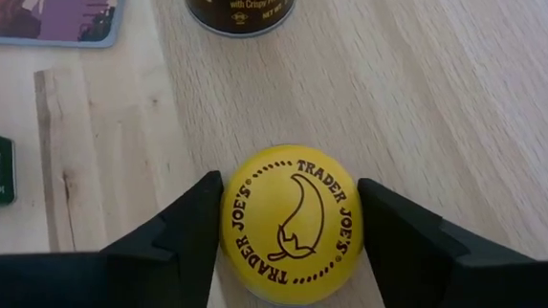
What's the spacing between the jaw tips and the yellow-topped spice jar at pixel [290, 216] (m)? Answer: 0.015 metres.
